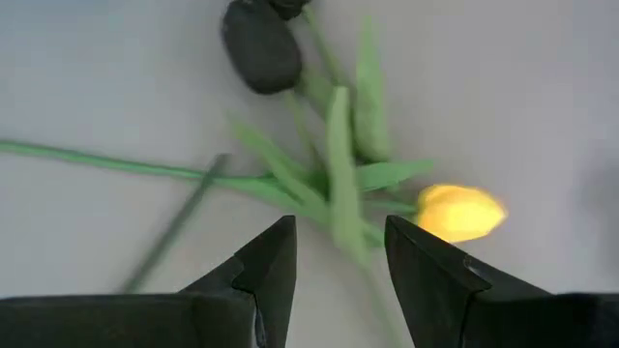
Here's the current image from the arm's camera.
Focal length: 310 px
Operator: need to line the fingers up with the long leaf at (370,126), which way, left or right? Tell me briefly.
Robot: The answer is right.
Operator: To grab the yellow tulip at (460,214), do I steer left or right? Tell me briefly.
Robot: Right, that's it.
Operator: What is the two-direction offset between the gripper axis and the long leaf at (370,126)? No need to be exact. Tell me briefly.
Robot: Shift 0.02 metres right and 0.02 metres up.
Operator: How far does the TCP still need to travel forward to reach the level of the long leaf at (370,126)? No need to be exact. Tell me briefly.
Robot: The long leaf at (370,126) is 0.08 metres ahead.
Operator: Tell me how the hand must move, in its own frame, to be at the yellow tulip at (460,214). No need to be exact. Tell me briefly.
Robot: It's 0.07 metres right, 0.02 metres down and 0.06 metres forward.
